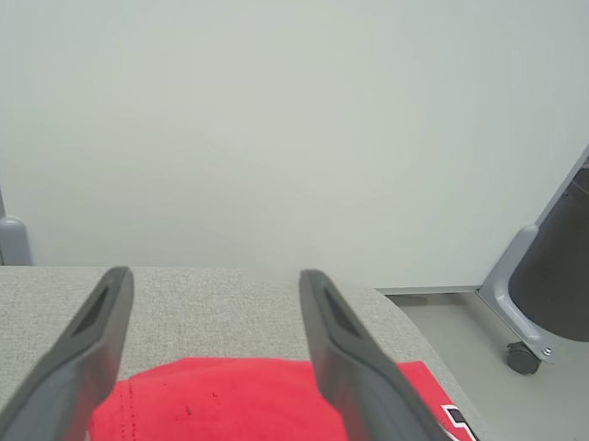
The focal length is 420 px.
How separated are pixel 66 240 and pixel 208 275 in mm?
343

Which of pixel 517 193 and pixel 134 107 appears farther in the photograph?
pixel 517 193

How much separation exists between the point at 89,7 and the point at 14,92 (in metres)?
0.138

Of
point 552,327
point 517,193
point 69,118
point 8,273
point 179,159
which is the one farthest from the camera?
point 552,327

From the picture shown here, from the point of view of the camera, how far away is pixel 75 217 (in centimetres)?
57.8

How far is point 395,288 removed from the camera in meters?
0.911

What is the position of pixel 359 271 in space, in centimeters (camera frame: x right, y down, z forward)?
(12.0, 9.8, 84.3)

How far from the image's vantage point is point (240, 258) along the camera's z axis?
28.69 inches

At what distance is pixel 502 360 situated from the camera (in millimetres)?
956

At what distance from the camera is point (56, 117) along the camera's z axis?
490mm

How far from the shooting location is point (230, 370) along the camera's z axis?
219mm

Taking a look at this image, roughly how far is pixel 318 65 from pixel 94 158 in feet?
1.066

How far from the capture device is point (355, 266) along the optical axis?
0.832 metres

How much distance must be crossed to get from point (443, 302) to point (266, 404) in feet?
3.071

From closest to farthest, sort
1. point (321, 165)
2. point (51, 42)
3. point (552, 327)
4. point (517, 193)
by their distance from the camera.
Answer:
point (51, 42) < point (321, 165) < point (517, 193) < point (552, 327)

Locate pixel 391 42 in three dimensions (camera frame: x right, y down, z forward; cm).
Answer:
(12.2, -23.3, 60.0)

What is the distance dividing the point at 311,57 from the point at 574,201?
0.628 m

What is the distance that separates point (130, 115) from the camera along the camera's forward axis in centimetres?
52.3

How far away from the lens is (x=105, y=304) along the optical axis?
0.288ft

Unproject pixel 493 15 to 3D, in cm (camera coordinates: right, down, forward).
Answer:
(25.7, -27.1, 62.9)

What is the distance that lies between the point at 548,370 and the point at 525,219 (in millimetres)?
327

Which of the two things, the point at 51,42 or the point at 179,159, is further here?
the point at 179,159

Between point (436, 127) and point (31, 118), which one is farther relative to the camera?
point (436, 127)
